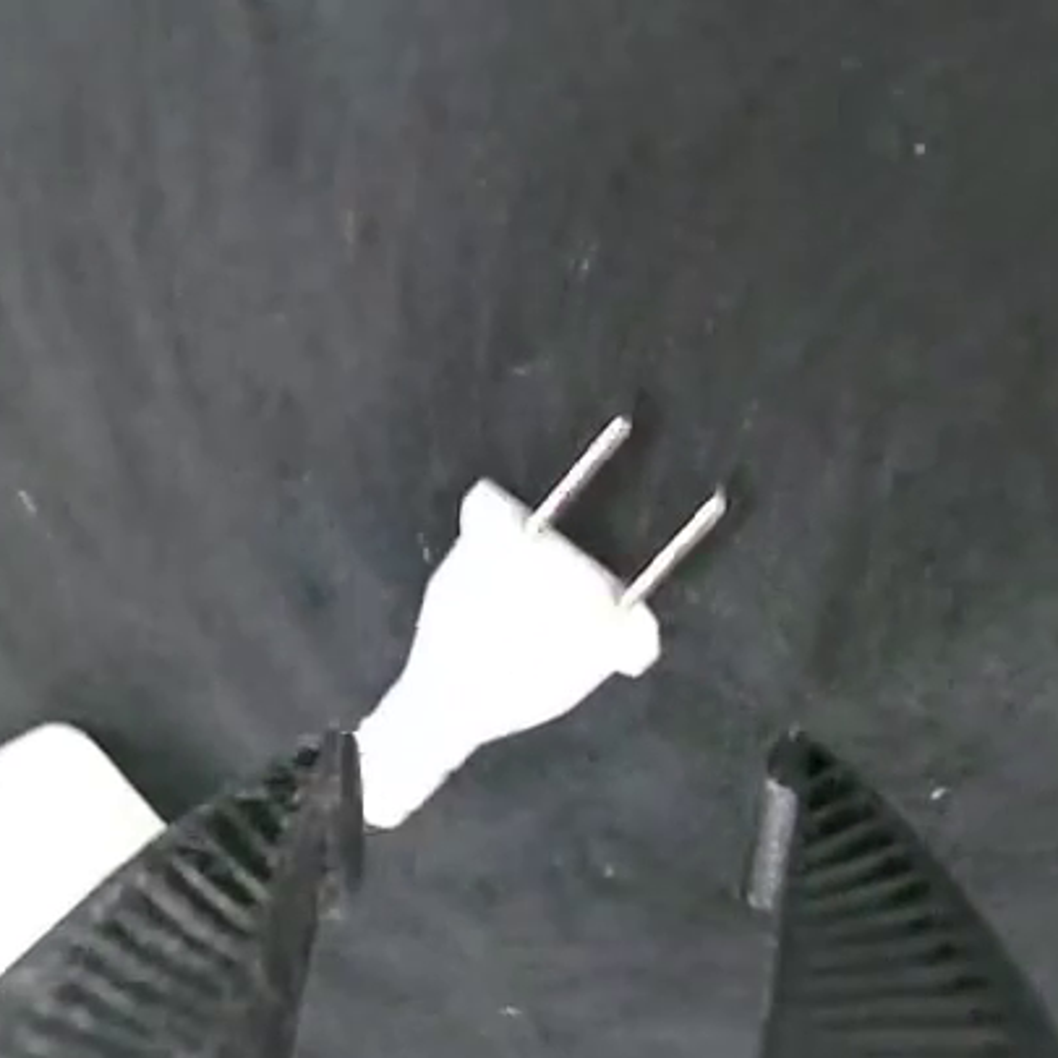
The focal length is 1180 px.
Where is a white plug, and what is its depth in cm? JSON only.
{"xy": [526, 625], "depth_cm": 13.0}
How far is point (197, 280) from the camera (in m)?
0.118
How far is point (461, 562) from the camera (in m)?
0.129
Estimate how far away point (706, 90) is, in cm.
10.8
